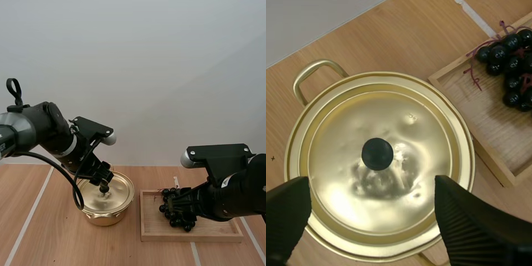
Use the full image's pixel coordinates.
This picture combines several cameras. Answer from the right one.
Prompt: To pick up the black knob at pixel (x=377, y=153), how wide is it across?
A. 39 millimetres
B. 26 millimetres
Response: B

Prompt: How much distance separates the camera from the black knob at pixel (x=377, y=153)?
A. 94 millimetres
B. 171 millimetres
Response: B

